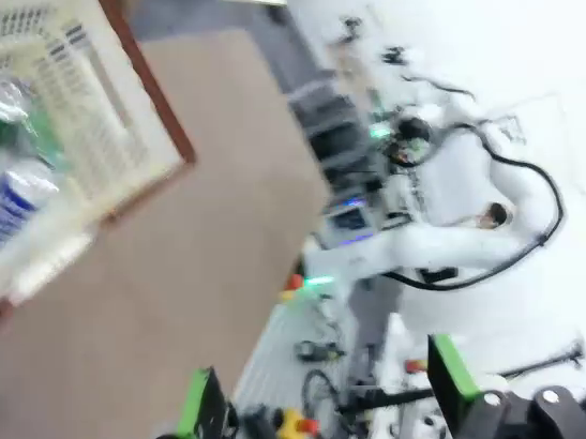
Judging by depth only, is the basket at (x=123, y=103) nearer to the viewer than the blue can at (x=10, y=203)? nope
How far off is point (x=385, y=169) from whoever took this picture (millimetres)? 2690 mm
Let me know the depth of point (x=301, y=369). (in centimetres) 99.5 cm
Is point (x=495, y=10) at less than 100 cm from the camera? nope
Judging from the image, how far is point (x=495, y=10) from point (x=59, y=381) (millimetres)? 4077 mm
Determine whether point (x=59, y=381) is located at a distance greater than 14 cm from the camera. yep
